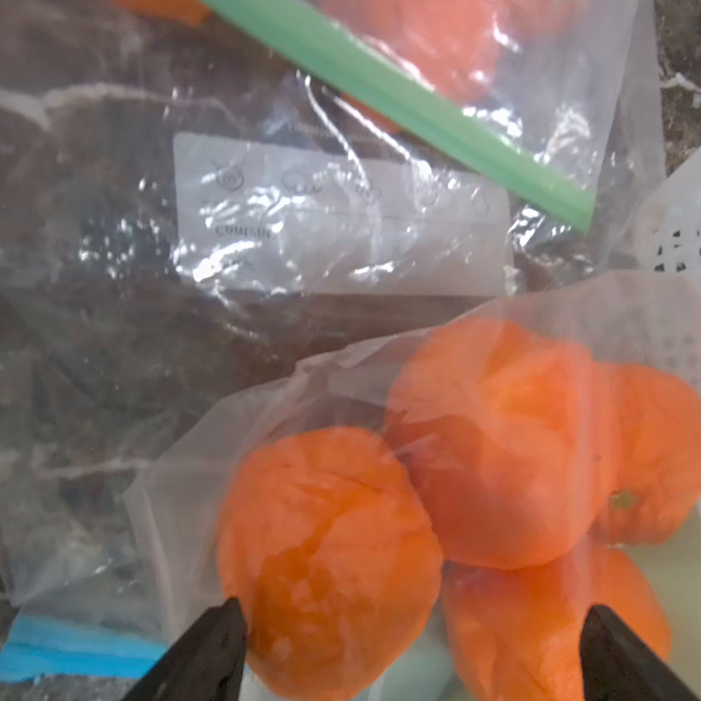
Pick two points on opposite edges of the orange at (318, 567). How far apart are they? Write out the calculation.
Physical size ≈ 5.0 cm
Opposite edges: (233, 596), (430, 530)
Size in the image = √((430 - 233)² + (596 - 530)²) = 208 px
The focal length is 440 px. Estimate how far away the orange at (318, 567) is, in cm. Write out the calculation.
Depth = focal length · physical size / size in the image = 440 · 5.0 / 208 = 10.6 cm
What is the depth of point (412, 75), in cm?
12.0
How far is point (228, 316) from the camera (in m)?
0.157
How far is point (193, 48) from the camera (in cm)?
15.7
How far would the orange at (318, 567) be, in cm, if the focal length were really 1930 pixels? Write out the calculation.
Depth = focal length · physical size / size in the image = 1930 · 5.0 / 208 = 46.4 cm
